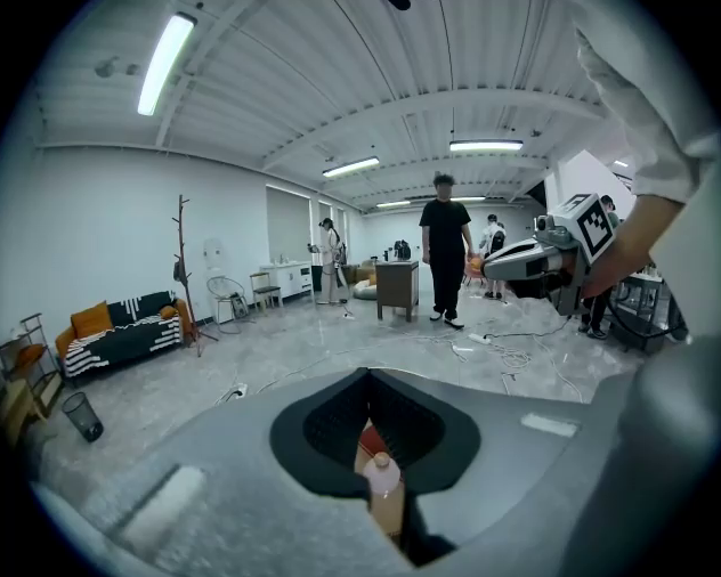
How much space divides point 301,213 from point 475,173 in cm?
482.2

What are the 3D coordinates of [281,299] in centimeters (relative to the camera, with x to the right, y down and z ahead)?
(-152.5, 20.9, 315.0)

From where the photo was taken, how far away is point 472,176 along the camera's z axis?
146.87 inches

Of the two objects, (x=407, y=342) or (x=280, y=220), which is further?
(x=280, y=220)

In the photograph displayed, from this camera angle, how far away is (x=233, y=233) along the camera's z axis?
2.632m

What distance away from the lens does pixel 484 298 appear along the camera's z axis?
300.1 centimetres

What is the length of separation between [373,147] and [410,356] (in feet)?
11.599

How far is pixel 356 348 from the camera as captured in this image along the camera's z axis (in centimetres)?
168.3

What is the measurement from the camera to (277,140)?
7.297ft

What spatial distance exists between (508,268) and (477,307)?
2.986 meters

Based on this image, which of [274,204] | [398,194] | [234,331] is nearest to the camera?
[234,331]

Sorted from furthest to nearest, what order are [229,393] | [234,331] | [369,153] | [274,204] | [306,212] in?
[306,212] → [274,204] → [369,153] → [234,331] → [229,393]

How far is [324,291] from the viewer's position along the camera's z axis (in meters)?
3.237

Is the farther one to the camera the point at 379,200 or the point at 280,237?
the point at 379,200

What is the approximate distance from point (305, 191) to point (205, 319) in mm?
3926

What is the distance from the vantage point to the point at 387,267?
2.211 metres

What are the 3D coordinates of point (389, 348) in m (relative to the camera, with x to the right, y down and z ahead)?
(0.288, 0.599, 1.648)

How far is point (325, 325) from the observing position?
7.523 feet

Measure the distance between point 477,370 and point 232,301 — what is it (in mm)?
3393

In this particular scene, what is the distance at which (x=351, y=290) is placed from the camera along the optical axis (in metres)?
4.461

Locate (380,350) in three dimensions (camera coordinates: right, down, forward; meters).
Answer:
(0.194, 0.610, 1.621)

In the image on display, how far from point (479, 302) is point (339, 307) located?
2575mm

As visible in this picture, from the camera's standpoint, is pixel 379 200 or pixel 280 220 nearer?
pixel 280 220
